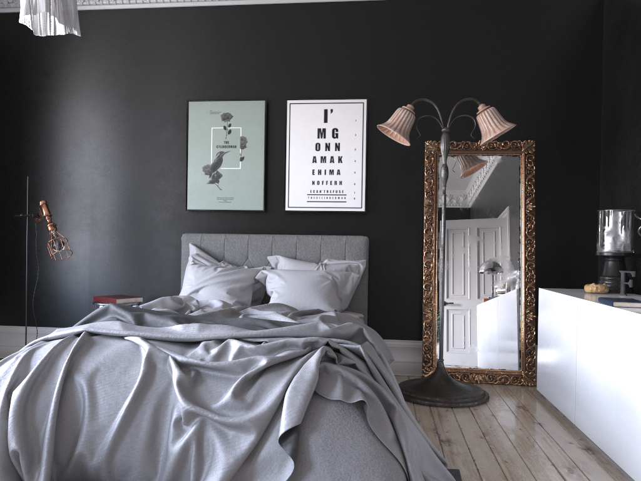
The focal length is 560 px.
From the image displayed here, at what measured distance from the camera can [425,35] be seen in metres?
5.18

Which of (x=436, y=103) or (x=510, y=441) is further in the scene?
(x=436, y=103)

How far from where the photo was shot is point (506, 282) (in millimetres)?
4982

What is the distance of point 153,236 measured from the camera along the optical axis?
5503 mm

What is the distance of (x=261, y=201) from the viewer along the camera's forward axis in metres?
5.32

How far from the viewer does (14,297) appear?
5.68 metres

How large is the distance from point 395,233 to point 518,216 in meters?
1.11

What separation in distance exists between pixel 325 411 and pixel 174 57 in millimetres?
4220

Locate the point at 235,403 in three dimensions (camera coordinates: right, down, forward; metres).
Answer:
(-0.39, 0.69, 2.52)

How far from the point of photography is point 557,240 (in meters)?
5.06

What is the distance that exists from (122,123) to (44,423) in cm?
368

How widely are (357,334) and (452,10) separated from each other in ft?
11.6

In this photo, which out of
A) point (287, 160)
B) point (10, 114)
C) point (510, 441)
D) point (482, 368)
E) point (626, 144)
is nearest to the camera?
point (510, 441)

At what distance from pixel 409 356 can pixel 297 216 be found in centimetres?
170

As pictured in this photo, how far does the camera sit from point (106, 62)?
5547 millimetres

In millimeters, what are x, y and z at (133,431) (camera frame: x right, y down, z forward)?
(-857, 826, 2545)

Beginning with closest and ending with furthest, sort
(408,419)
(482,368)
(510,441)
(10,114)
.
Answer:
(408,419)
(510,441)
(482,368)
(10,114)

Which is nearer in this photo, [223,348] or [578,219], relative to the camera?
[223,348]

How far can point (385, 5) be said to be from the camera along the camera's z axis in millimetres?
5225

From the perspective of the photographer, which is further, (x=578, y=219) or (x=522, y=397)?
(x=578, y=219)

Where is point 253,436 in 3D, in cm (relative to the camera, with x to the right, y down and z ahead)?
(-29, 81, 243)

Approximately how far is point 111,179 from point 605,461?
15.8ft

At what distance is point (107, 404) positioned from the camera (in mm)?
2606
